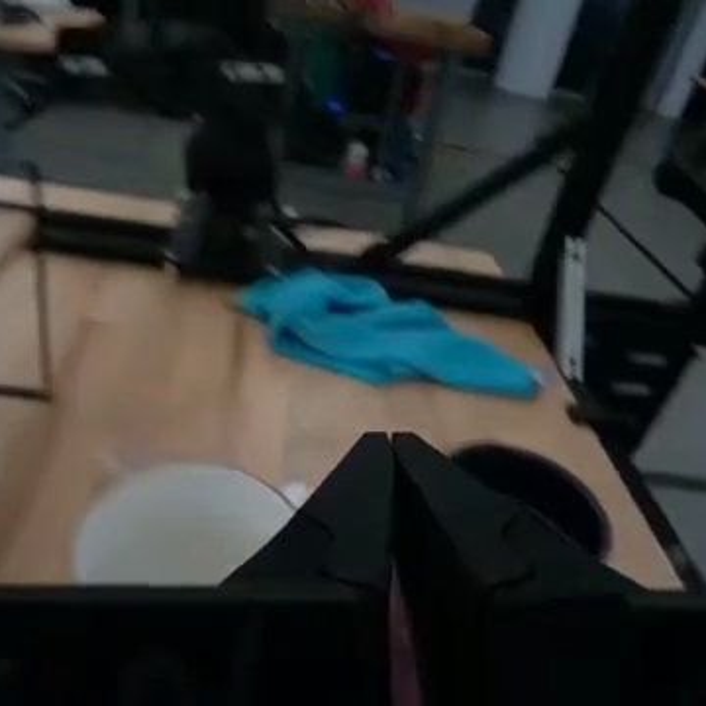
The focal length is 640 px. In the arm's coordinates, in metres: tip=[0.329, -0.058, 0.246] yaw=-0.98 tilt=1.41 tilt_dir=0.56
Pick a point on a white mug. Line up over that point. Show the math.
White mug: at (183, 528)
Where the gripper would land: below the image
Gap right in the image ≈ -0.053 m
Gap up in the image ≈ 0.118 m
Image right, in the arm's axes = (cos(yaw), sin(yaw)) = (cos(-0.98), sin(-0.98)) = (0.557, -0.830)
Image up, in the arm's axes = (-sin(yaw), cos(yaw)) = (0.830, 0.557)
Move = gap right × image right + gap up × image up = -0.053 × (0.557, -0.830) + 0.118 × (0.830, 0.557) = (0.068, 0.110) m
Target = tip + move = (0.329, -0.058) + (0.068, 0.110) = (0.397, 0.052) m
Distance to move = √(0.068² + 0.110²) = 0.129 m
Lined up to begin with (within 0.02 m)? 0.129 ≥ 0.02, so no
